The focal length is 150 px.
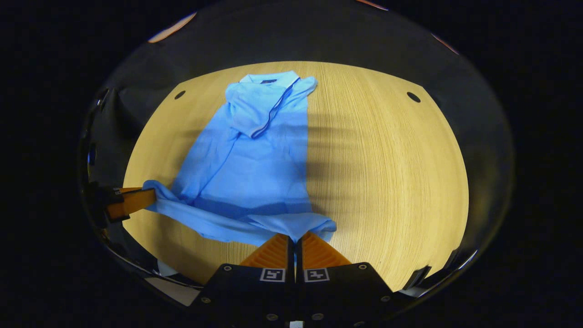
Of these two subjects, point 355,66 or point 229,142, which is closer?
point 229,142

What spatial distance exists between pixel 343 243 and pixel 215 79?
613mm

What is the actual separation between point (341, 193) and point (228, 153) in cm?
19.5

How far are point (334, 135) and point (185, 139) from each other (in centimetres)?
31.6

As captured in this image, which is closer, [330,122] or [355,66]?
[330,122]

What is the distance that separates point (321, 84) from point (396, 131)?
0.220m

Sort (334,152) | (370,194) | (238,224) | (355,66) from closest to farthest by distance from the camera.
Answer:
1. (238,224)
2. (370,194)
3. (334,152)
4. (355,66)

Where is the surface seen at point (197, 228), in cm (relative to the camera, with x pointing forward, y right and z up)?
(16.0, -14.0, -10.3)

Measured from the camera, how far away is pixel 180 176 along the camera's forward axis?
0.210 m

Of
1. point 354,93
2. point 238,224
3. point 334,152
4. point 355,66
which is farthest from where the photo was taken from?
point 355,66

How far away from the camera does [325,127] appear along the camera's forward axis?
245 millimetres

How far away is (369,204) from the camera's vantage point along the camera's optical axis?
190mm

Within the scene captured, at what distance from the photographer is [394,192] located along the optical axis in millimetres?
193

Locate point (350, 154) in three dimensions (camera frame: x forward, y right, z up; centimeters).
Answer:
(22.3, 9.6, 2.5)

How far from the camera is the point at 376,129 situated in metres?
0.240

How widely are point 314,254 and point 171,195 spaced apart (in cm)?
23.8

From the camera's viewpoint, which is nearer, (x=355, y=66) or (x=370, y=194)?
(x=370, y=194)

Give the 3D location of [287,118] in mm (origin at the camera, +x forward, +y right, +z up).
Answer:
(251, -9, 103)

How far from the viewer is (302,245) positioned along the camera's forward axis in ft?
0.355

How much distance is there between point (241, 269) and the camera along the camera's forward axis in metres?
0.064

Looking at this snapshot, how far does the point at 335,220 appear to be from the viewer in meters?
0.186

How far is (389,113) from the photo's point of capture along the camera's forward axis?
0.849ft

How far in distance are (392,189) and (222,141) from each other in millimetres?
312
